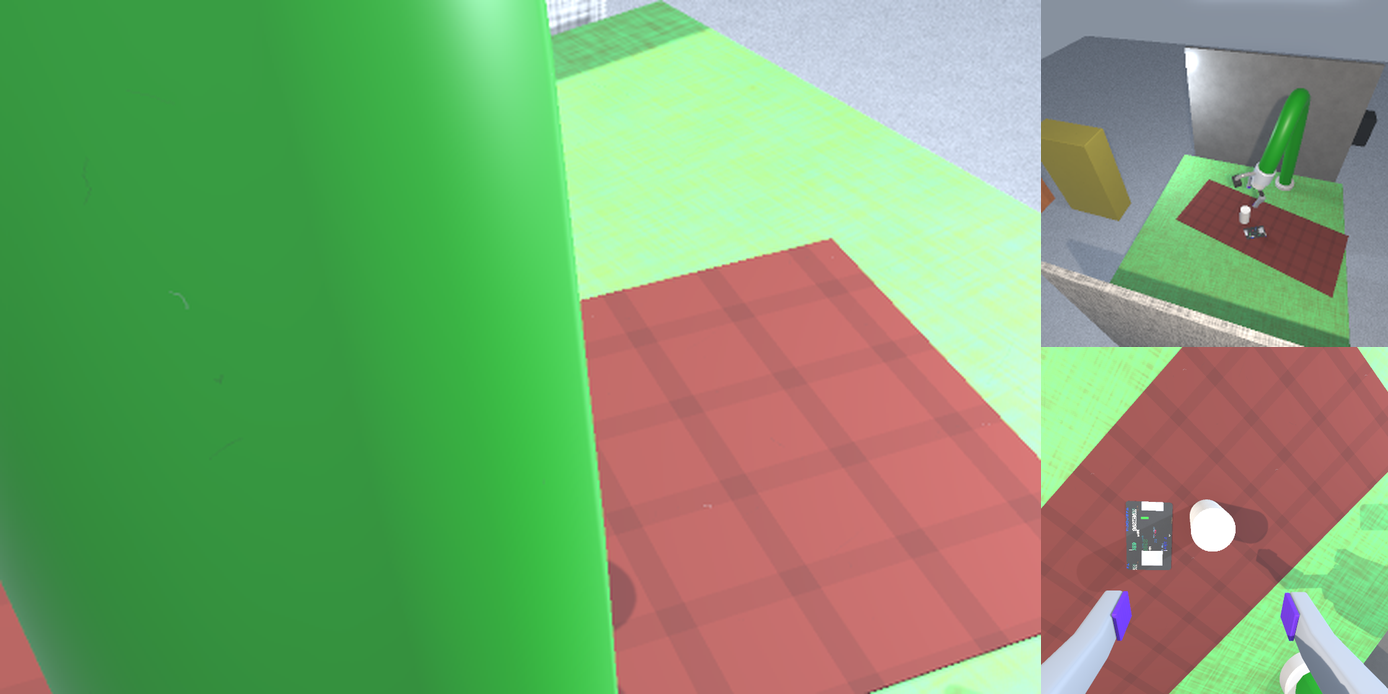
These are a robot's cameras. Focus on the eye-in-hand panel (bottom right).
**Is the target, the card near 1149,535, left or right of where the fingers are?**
left

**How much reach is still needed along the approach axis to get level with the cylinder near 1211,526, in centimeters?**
9.8 cm

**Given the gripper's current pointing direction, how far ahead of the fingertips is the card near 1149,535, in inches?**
6.1 in

